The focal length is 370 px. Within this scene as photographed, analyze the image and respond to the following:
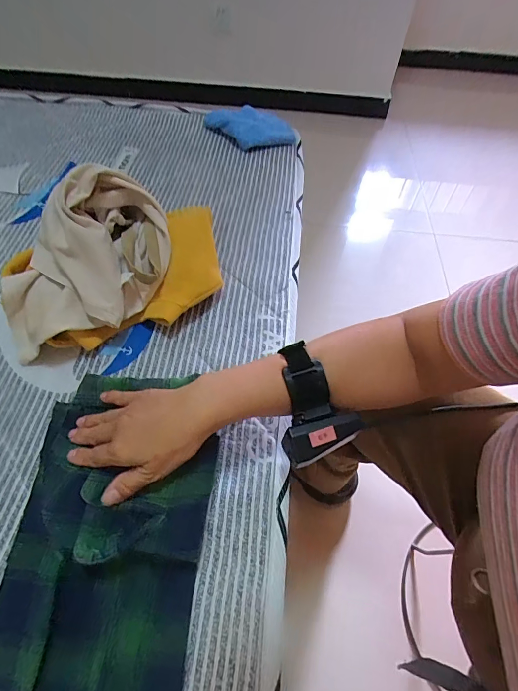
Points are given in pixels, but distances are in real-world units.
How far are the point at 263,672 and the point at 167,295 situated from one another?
1.189ft

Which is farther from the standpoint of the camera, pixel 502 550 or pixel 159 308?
pixel 159 308

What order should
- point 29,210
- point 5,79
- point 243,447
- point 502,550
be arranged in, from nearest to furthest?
point 502,550 → point 243,447 → point 29,210 → point 5,79

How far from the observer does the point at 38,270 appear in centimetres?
43.0

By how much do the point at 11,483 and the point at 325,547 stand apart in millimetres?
604

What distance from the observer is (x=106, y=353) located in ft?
1.434

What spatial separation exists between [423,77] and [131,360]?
249.6 centimetres

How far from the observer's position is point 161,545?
30.5 cm

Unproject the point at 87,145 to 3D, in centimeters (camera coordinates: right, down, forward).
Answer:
(-31.3, -36.4, 68.0)

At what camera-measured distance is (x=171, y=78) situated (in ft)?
6.265

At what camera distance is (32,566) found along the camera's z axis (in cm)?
30.3

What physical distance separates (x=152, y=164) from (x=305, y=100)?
136.5 centimetres

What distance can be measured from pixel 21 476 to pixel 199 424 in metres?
0.198

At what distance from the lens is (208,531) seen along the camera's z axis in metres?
0.341

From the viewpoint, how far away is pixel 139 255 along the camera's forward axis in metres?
0.447

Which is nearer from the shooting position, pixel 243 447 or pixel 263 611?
pixel 263 611

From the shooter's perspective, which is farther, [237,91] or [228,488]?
[237,91]

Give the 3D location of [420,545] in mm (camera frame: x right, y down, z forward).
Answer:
(312, 387, 723)

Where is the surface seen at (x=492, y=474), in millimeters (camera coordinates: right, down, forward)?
(177, 97, 282)

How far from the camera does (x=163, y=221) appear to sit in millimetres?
441

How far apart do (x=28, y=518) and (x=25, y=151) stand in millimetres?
636

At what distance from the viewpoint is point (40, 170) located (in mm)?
637

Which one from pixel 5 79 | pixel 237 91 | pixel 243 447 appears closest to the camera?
pixel 243 447
